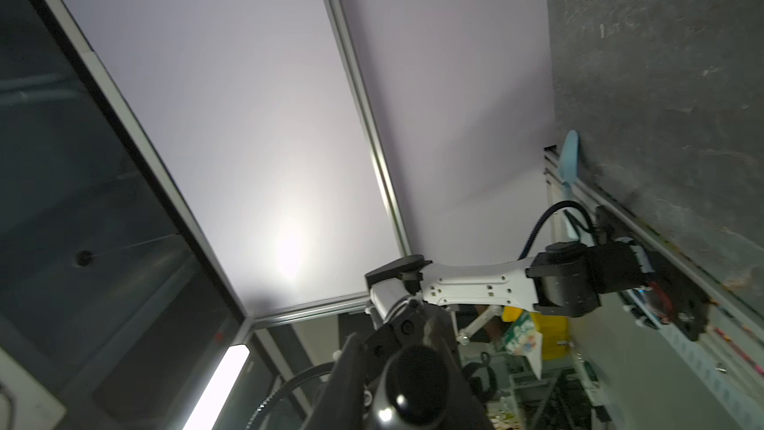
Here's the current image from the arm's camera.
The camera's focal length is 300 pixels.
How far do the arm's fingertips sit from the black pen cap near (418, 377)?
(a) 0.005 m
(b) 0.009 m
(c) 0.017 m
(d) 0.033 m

d

